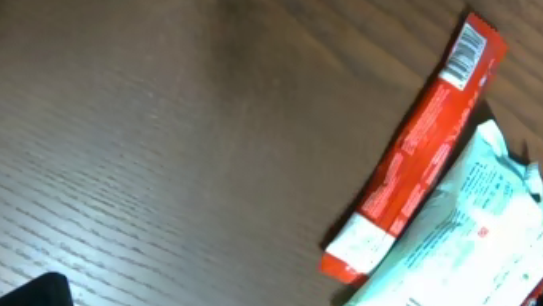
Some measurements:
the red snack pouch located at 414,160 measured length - 154 millimeters
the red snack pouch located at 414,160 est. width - 28 millimeters
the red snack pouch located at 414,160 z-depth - 268 millimeters
